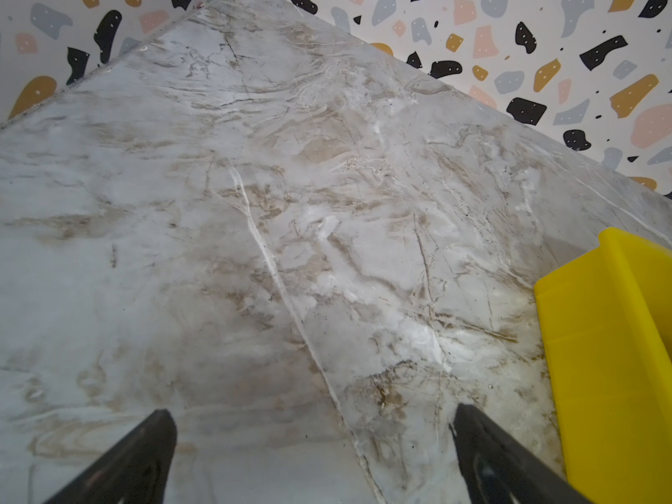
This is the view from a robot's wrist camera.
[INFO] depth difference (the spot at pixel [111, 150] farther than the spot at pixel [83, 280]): 0.049 meters.
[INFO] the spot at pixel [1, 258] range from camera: 0.154 meters.
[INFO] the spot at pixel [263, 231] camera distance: 0.219 meters.
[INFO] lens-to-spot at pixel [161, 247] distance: 0.188 meters.
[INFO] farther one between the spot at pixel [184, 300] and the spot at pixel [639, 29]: The spot at pixel [639, 29].
